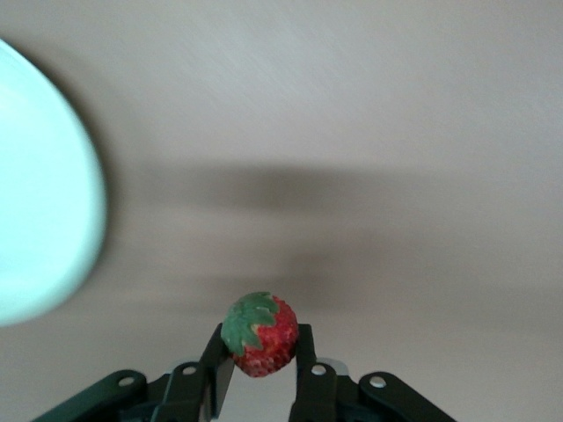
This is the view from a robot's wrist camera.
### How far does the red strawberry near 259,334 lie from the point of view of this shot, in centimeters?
13.0

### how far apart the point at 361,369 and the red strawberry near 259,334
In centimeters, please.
17.9

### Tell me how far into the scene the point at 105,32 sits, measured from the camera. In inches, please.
8.2

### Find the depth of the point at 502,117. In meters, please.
0.223

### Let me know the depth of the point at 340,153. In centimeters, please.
22.8

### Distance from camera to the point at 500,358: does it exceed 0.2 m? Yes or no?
yes

